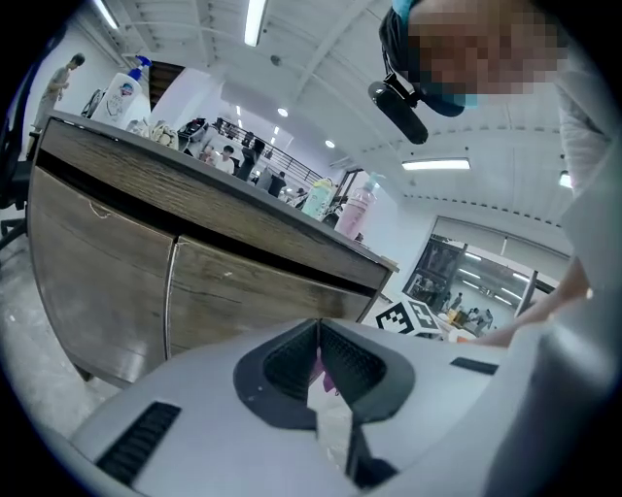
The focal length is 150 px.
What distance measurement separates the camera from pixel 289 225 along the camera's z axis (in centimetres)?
18.6

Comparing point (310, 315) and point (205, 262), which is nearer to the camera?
point (205, 262)

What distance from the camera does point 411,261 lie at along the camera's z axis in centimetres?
334.9

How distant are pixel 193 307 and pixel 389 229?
15.155ft

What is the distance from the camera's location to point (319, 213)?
1.891 feet

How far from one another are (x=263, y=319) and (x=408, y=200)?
483.1cm

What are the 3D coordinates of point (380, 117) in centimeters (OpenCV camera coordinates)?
(106.2, -213.3, 181.9)

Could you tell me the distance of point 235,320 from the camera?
0.658ft

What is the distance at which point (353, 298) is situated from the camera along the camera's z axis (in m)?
0.290

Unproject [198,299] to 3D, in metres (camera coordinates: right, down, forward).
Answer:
(-0.163, 0.072, 0.168)

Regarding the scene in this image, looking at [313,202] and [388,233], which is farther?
[388,233]

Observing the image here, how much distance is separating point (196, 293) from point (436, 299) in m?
4.059

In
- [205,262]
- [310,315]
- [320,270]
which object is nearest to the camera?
[205,262]

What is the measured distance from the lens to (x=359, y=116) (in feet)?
6.575

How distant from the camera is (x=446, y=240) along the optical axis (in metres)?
2.876

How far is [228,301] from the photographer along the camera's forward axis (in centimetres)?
18.8

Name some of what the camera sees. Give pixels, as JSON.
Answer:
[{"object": "cabinet", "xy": [118, 244]}]

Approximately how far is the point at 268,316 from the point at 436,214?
14.462 feet
